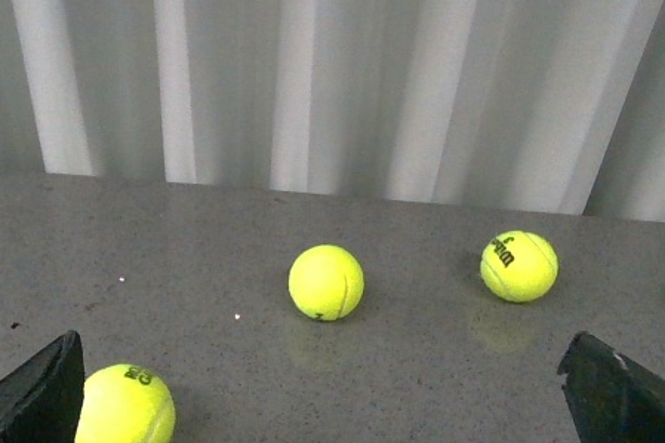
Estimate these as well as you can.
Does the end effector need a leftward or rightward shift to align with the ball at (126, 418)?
Left.

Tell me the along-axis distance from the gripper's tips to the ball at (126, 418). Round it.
18 centimeters.

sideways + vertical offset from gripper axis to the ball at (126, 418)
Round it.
Left by 9 centimeters / down by 21 centimeters.

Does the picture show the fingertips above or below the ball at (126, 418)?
Above.

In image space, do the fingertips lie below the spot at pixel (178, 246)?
Yes.

